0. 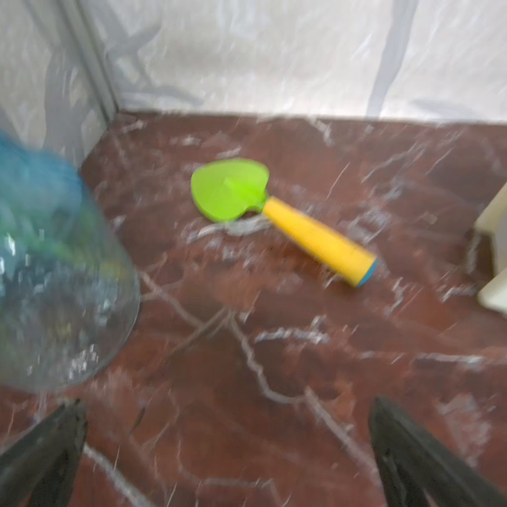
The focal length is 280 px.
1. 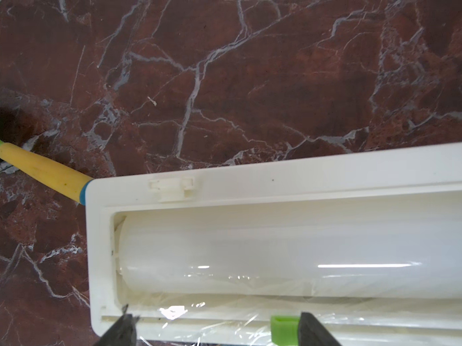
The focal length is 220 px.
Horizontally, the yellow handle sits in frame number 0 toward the right.
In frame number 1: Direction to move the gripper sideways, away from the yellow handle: right.
